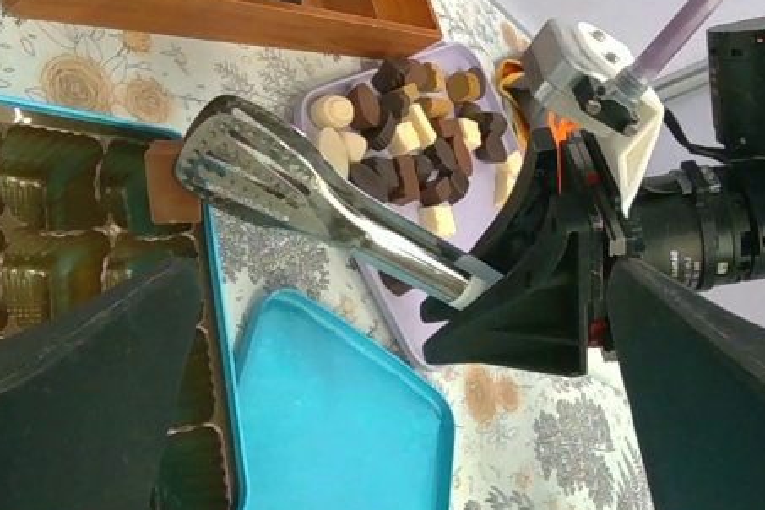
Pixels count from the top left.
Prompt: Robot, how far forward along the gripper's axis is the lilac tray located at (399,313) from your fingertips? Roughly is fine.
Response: ~7 inches

